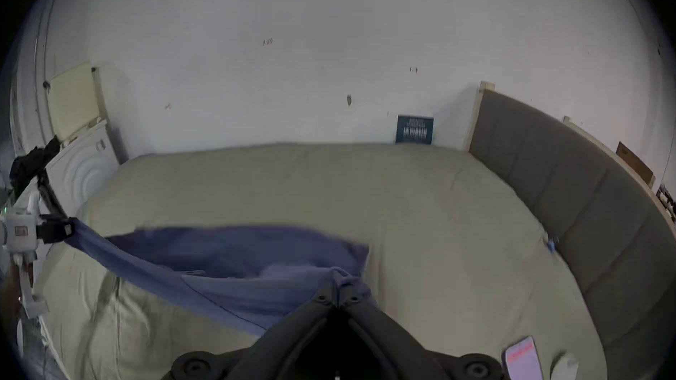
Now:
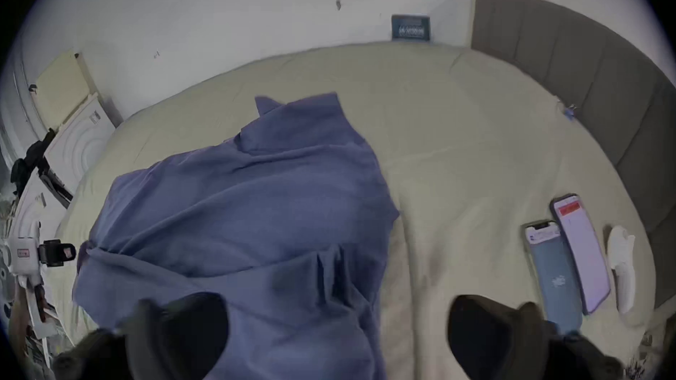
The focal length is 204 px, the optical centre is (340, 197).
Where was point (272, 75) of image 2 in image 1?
[280, 180]
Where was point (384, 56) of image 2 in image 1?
[387, 173]
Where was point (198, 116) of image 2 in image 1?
[207, 212]
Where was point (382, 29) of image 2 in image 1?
[387, 127]
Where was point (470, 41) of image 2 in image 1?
[469, 145]
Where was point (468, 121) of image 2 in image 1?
[450, 278]
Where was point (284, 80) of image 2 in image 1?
[292, 195]
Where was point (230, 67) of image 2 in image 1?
[240, 141]
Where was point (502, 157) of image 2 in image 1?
[469, 316]
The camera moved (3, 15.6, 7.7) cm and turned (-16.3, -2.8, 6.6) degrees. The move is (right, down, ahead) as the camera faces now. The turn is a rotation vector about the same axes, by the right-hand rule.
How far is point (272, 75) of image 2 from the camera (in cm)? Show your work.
Match in image 1: (280, 180)
Lens distortion: too large to triangulate
Depth ≈ 51.6 cm
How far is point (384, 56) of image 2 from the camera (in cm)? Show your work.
Match in image 1: (387, 173)
Lens distortion: too large to triangulate
Depth ≈ 51.6 cm
